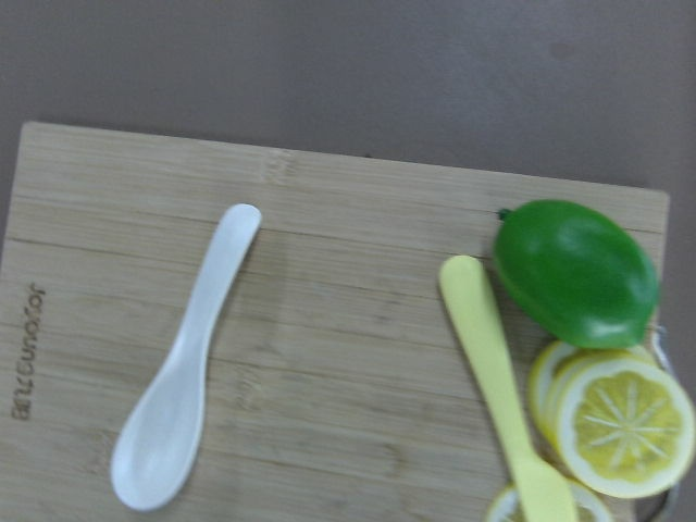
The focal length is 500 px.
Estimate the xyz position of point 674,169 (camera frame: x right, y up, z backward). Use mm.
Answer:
(158, 44, -243)

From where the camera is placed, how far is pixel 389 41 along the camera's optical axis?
0.862ft

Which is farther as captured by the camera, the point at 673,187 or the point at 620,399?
the point at 673,187

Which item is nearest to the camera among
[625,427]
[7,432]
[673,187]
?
[625,427]

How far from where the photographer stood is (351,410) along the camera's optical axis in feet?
0.81

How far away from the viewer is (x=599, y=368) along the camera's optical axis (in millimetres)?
214

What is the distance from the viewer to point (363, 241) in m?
0.25

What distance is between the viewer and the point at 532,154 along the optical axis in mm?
251

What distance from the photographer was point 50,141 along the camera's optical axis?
276mm

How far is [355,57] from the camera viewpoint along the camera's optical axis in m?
0.27

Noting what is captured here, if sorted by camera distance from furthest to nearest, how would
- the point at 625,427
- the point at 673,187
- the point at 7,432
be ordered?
the point at 7,432 → the point at 673,187 → the point at 625,427

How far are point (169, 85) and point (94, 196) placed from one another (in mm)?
74

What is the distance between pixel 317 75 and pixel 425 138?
6.8 centimetres

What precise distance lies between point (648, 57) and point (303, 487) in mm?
272

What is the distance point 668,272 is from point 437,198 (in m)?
0.12

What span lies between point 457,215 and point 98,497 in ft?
0.76

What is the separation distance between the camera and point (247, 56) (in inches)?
10.80

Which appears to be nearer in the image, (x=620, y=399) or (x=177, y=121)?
(x=620, y=399)

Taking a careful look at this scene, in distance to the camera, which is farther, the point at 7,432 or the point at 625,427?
the point at 7,432

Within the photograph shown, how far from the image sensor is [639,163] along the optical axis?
9.66 inches

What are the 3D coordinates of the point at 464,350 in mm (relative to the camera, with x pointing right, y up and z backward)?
(54, -43, -237)

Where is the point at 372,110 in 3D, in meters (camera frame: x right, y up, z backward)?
(0.012, 0.078, -0.262)

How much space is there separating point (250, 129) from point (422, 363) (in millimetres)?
153
